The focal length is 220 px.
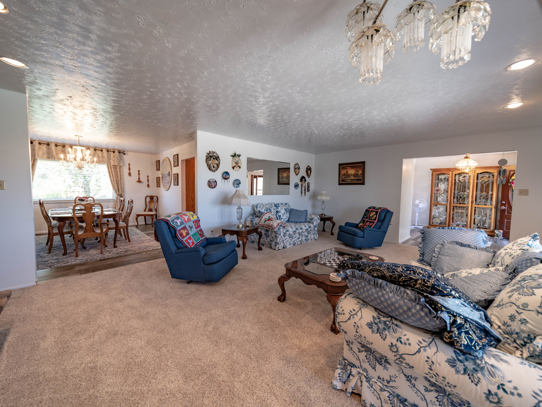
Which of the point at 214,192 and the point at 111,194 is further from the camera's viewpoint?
the point at 111,194

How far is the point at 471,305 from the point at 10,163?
4730 millimetres

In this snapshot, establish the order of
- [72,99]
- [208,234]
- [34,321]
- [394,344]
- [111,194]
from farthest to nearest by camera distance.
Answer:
[111,194]
[208,234]
[72,99]
[34,321]
[394,344]

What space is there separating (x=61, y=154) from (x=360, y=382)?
7873 millimetres

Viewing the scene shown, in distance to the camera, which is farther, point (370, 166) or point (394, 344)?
point (370, 166)

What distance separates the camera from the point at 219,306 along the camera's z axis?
246 centimetres

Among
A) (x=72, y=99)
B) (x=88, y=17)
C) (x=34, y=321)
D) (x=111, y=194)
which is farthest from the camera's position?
(x=111, y=194)

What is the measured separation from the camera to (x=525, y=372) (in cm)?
83

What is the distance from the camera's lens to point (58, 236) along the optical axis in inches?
233

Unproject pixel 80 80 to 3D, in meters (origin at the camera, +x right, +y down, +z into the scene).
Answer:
(-2.08, -1.35, 2.52)

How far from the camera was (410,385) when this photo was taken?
115cm

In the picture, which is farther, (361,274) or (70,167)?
(70,167)

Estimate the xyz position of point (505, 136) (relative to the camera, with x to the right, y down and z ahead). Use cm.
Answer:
(435, -123, 394)

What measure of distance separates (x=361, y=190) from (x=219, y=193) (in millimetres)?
3811

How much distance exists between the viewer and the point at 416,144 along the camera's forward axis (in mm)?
5022

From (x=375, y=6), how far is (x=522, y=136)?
4628 mm

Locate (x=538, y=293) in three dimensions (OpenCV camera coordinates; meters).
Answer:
(1.27, 0.43, 1.01)

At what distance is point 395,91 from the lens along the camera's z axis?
254 centimetres

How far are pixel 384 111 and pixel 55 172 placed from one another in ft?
26.9

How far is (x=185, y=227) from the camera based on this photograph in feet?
10.5

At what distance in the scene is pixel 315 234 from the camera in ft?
18.1

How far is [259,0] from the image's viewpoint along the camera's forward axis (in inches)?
55.6

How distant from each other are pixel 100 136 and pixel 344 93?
5491 mm
